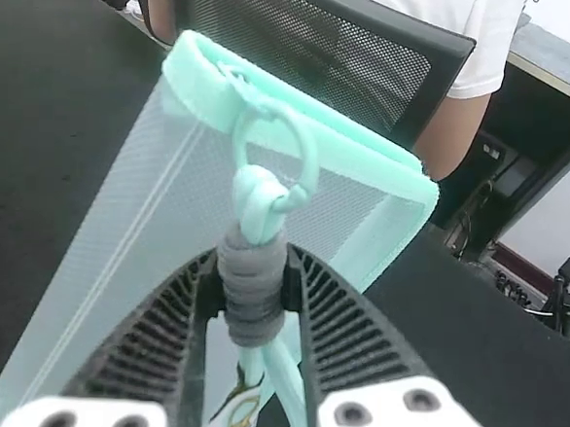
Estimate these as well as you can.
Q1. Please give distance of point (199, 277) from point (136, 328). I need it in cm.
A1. 2.4

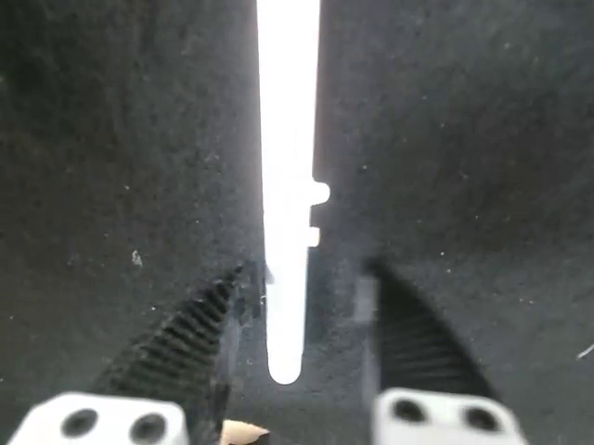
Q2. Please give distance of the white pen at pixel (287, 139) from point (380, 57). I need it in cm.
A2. 3.0

